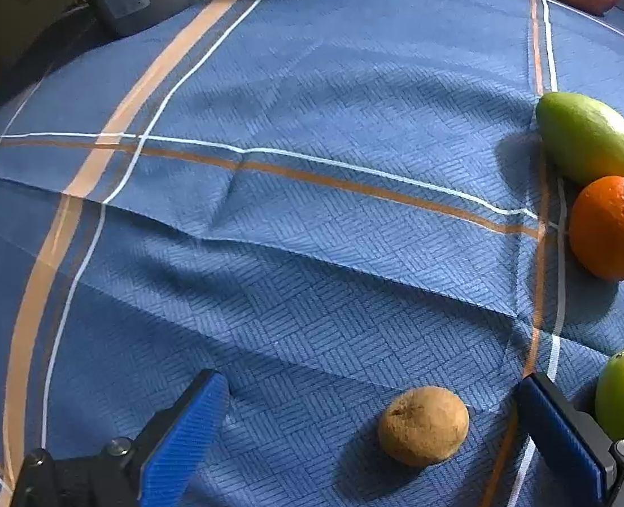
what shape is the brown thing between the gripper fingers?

roughly round

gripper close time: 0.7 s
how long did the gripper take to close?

0.7 s

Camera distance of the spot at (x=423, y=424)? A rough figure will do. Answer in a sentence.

Looking through the camera, the spot at (x=423, y=424) is about 80 mm away.

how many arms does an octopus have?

eight

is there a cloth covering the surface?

Yes, a cloth covers it.

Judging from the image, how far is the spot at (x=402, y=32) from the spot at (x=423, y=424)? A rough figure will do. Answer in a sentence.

From the spot at (x=402, y=32) to the spot at (x=423, y=424) it is 192 mm.

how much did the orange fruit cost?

can't tell from the photo

